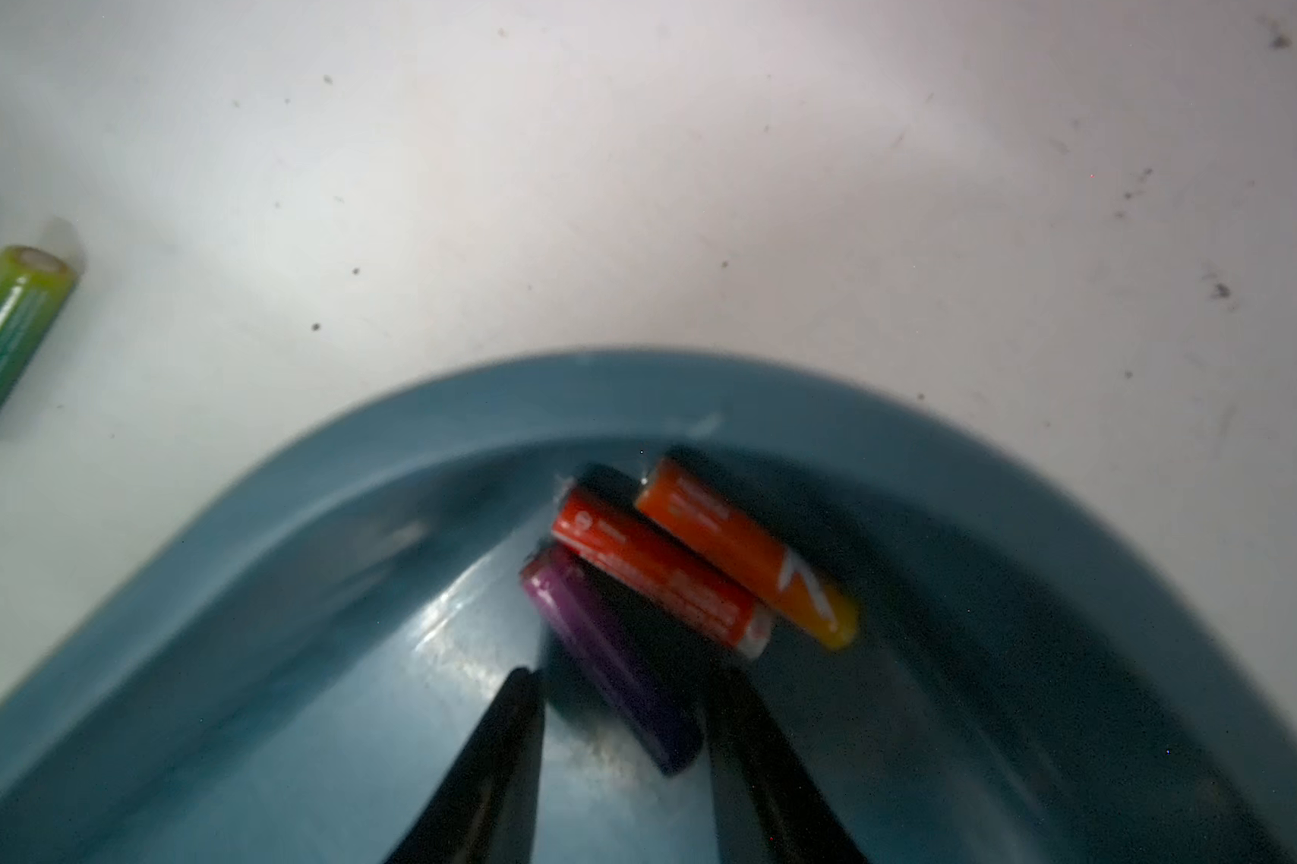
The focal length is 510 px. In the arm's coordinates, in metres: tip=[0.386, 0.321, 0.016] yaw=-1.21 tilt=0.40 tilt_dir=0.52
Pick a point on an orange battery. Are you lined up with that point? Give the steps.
Orange battery: at (680, 501)
Where the gripper would land: (616, 692)
Offset right in the image: about 0.012 m
Offset up in the image: about 0.035 m
Image right, in the arm's axes = (cos(yaw), sin(yaw)) = (cos(-1.21), sin(-1.21)) = (0.353, -0.936)
Image up, in the arm's axes = (-sin(yaw), cos(yaw)) = (0.936, 0.353)
Move = offset right * image right + offset up * image up = 0.012 * (0.353, -0.936) + 0.035 * (0.936, 0.353) = (0.037, 0.001) m
Target = tip + move = (0.386, 0.321) + (0.037, 0.001) = (0.423, 0.322) m
Length of the move = sqrt(0.037^2 + 0.001^2) = 0.037 m
Lined up (within 0.02 m)? 0.037 >= 0.02, so no
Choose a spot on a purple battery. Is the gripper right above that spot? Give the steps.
Purple battery: at (569, 603)
Where the gripper would land: (616, 692)
Offset right in the image: about -0.009 m
Offset up in the image: about 0.016 m
Image right, in the arm's axes = (cos(yaw), sin(yaw)) = (cos(-1.21), sin(-1.21)) = (0.353, -0.936)
Image up, in the arm's axes = (-sin(yaw), cos(yaw)) = (0.936, 0.353)
Move = offset right * image right + offset up * image up = -0.009 * (0.353, -0.936) + 0.016 * (0.936, 0.353) = (0.012, 0.014) m
Target = tip + move = (0.386, 0.321) + (0.012, 0.014) = (0.398, 0.335) m
Length of the move = sqrt(0.012^2 + 0.014^2) = 0.018 m
Lined up (within 0.02 m)? 0.018 < 0.02, so yes
